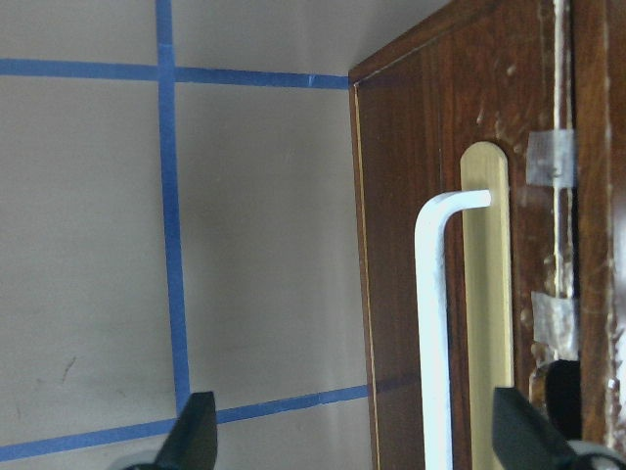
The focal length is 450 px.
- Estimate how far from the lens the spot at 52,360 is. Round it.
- 29 cm
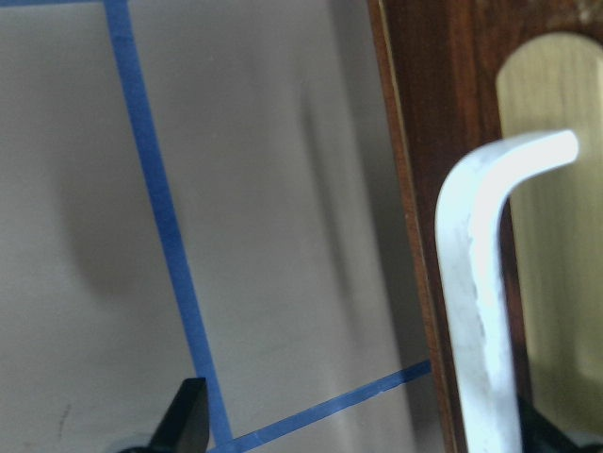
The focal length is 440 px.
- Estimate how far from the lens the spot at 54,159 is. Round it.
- 20 cm
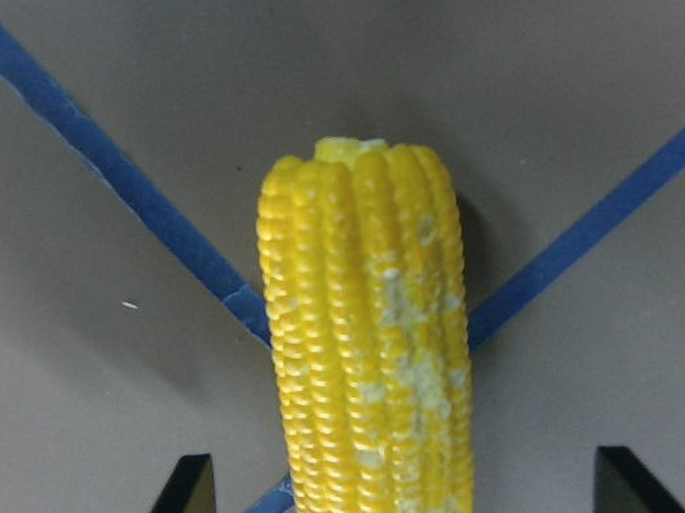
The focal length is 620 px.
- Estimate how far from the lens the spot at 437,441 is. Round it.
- 15 cm
